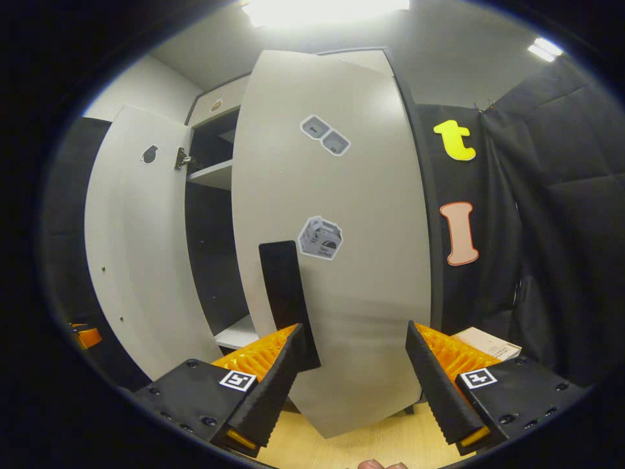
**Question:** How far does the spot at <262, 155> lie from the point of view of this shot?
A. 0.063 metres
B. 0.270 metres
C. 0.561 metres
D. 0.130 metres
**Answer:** B

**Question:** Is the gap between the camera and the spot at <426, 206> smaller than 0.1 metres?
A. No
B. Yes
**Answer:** A

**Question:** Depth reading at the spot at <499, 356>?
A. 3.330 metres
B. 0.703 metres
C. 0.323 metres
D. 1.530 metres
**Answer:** C

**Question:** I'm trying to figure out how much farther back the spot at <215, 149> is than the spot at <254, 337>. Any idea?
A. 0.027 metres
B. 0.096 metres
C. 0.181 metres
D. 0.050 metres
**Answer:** B

